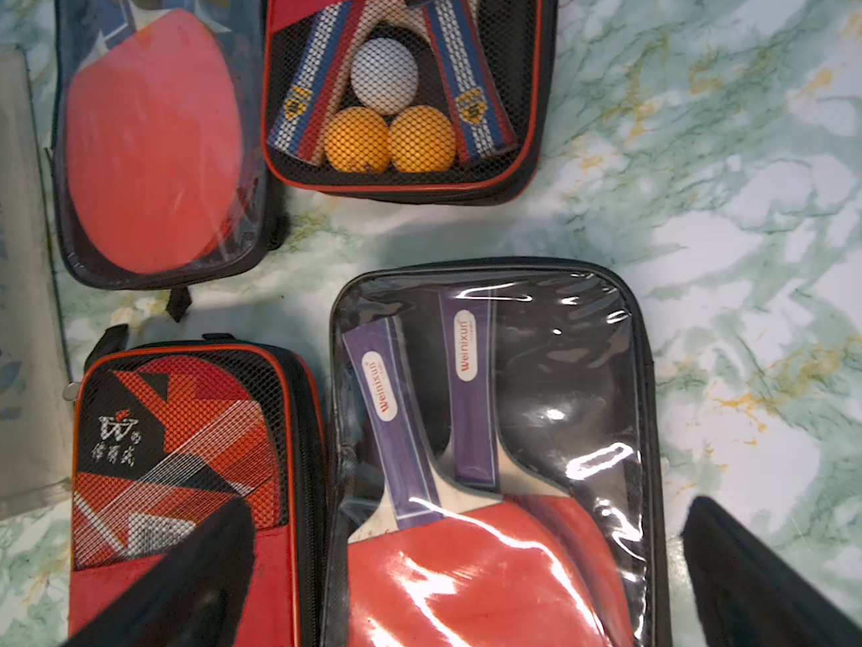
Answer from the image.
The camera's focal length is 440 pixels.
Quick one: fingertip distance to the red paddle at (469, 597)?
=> 15.9 centimeters
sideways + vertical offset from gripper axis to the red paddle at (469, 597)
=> right by 0.5 centimeters, then down by 14.4 centimeters
